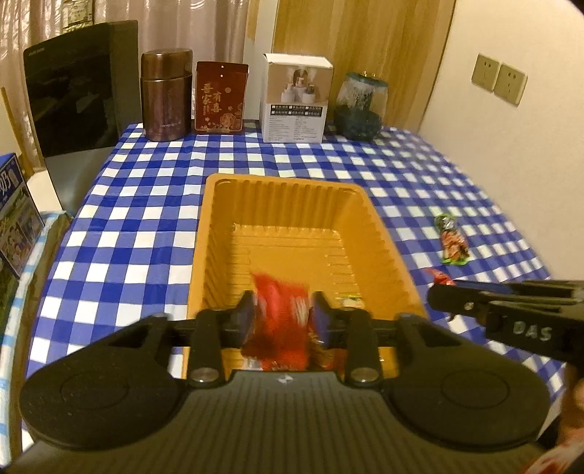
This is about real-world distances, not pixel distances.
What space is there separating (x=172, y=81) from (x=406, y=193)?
52.0cm

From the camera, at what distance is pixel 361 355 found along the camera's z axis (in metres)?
0.068

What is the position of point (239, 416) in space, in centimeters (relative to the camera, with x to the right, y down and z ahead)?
(-0.9, 3.8, 4.6)

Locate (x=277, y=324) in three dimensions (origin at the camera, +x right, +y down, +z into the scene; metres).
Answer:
(-0.004, 0.051, 0.141)

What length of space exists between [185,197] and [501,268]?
555 mm

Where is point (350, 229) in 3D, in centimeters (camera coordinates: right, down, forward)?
(9.2, -0.1, 36.8)

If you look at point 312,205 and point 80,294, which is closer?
point 80,294

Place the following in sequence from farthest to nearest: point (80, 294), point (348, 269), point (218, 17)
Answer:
point (218, 17) → point (348, 269) → point (80, 294)

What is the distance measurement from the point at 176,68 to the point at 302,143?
322 mm

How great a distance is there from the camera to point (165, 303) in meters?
0.266

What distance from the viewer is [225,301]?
0.895 feet

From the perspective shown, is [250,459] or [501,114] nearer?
[250,459]

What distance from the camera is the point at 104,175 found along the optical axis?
41.1 cm

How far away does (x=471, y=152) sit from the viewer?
587 millimetres

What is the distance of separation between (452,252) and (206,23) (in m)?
1.444

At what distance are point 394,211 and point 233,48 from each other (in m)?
1.284

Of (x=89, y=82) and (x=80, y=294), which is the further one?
(x=89, y=82)

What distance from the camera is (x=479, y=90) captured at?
0.512m

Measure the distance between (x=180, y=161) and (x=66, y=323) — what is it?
0.350m

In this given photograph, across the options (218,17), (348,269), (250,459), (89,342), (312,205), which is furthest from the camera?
(218,17)

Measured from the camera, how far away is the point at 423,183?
53.9 centimetres

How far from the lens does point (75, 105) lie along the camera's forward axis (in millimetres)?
546

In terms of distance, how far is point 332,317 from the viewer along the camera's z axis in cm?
10.4
